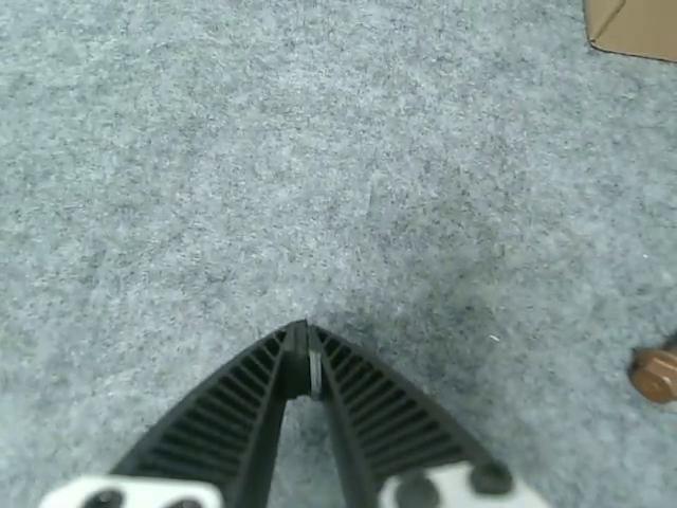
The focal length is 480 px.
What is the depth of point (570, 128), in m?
0.222
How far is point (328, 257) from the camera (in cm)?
18.4
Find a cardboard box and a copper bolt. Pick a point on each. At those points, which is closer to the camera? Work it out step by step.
Cardboard box: pixel (630, 26), depth ≈ 22.9 cm
Copper bolt: pixel (654, 365), depth ≈ 16.8 cm
Depths: 16.8 < 22.9
Answer: copper bolt
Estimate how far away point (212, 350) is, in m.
0.166
